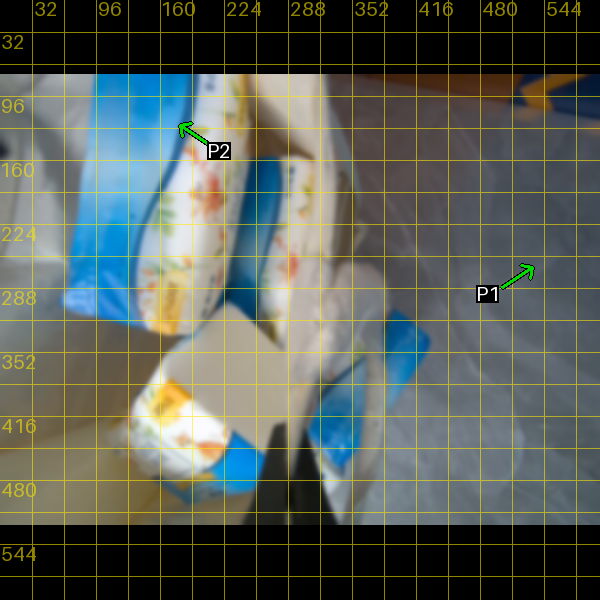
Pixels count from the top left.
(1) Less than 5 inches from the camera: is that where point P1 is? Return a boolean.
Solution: false
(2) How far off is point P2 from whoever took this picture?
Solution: about 4 inches
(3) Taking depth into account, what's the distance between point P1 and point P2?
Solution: about 14 inches
